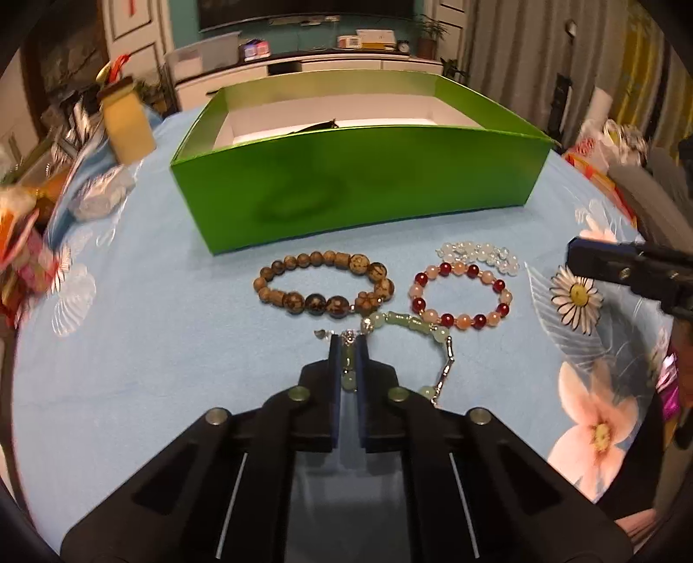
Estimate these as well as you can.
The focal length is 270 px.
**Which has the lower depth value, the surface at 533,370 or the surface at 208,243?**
the surface at 533,370

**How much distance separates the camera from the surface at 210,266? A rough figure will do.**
160 millimeters

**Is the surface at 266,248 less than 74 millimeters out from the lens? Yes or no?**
no

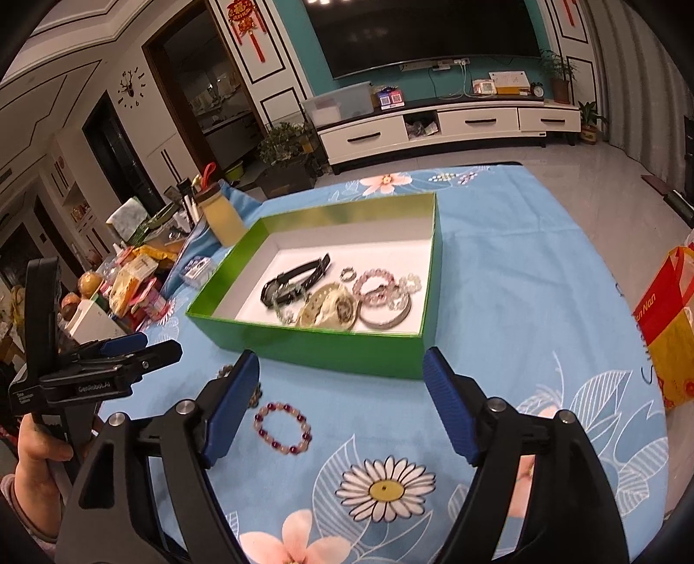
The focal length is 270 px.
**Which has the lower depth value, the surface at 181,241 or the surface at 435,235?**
the surface at 435,235

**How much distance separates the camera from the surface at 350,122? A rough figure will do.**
1573 millimeters

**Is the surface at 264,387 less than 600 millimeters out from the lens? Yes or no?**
yes

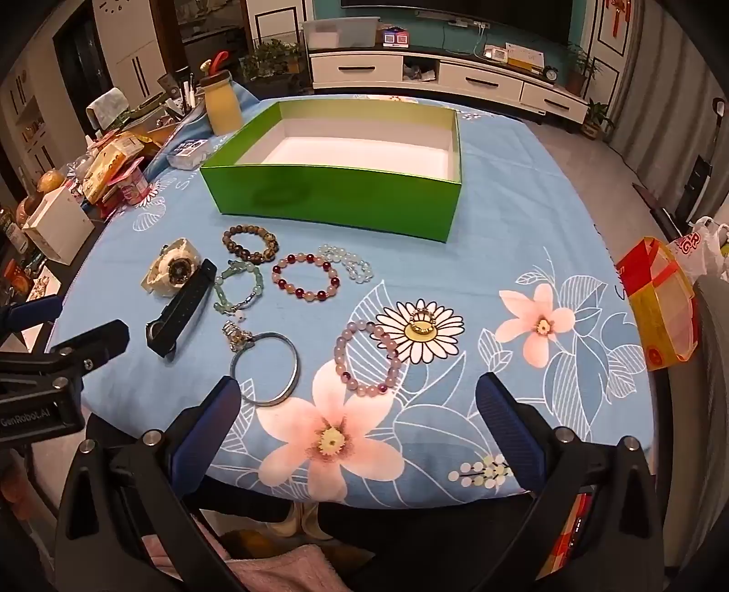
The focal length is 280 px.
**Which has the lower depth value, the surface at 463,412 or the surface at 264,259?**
the surface at 463,412

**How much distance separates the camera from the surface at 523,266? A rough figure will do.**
256 millimeters

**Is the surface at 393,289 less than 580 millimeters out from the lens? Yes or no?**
yes

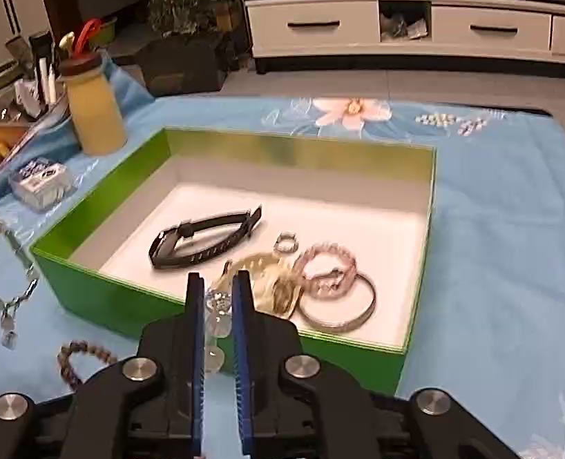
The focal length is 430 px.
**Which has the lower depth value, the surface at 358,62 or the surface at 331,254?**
the surface at 331,254

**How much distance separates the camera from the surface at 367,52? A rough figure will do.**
1772 millimeters

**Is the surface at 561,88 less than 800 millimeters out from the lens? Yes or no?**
no

